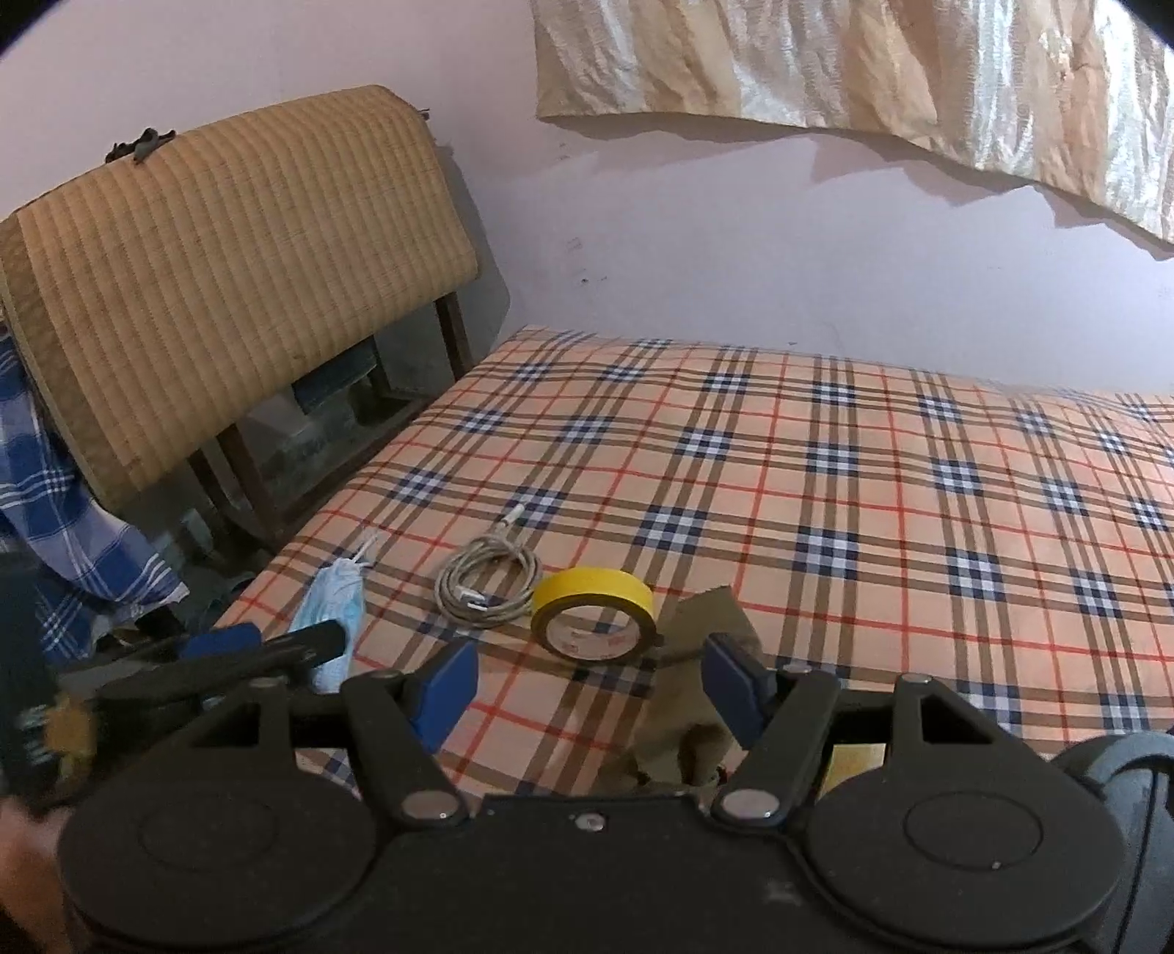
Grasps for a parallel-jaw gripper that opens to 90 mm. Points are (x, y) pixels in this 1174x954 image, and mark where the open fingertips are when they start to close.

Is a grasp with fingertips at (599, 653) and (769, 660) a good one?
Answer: No

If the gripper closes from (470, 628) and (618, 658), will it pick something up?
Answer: No

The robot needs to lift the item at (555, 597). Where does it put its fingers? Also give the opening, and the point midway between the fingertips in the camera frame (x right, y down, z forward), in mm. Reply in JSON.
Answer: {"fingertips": [[500, 641], [679, 591]], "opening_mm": 90, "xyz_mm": [0, 49, 260]}

